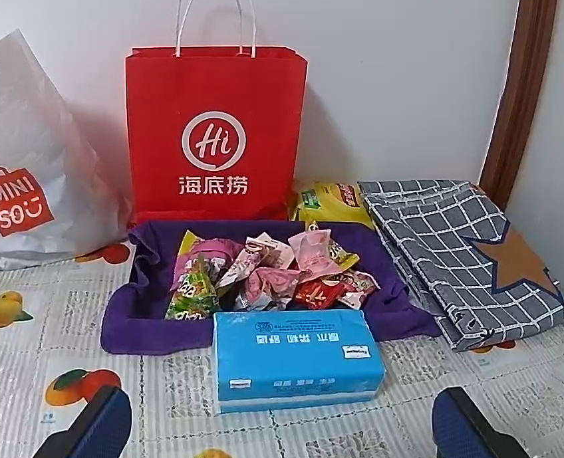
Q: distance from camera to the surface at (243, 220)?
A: 0.597 m from the camera.
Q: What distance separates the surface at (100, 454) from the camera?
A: The camera is 0.084 m from the surface at (100, 454).
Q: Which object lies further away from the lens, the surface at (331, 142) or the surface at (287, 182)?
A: The surface at (331, 142) is the more distant one.
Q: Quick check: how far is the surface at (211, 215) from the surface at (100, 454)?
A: I get 0.511 m.
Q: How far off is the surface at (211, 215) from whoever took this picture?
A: Its depth is about 0.586 m.
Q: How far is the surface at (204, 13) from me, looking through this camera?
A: The surface at (204, 13) sits about 0.546 m away.
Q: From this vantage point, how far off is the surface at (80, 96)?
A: The camera is 0.557 m from the surface at (80, 96).
